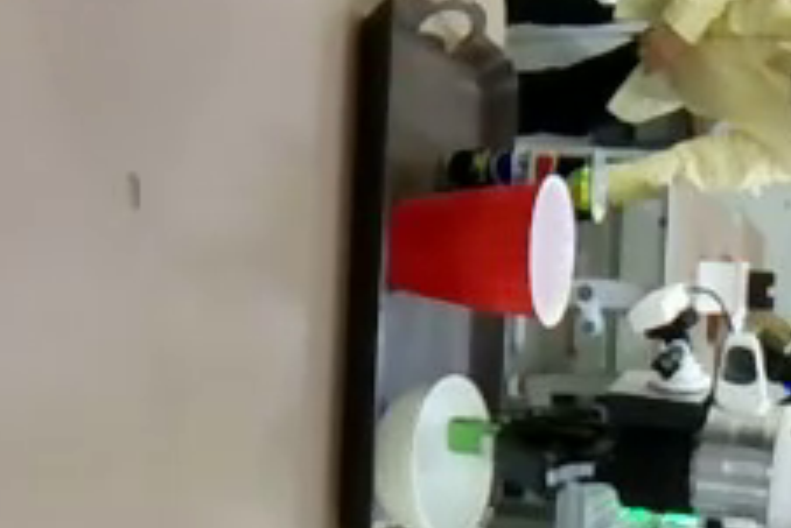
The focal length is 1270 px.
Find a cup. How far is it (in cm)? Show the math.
Location: (491, 246)
Edges: (390, 251), (575, 251)
Size in the image = 575 - 390 = 185 px
Physical size ≈ 12.7 cm
Distance from the camera = focal length * physical size / size in the image = 1270 * 12.7 / 185 = 87.2 cm
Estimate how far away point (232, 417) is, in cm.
67.8
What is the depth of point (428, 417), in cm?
83.5
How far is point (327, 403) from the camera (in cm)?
78.6
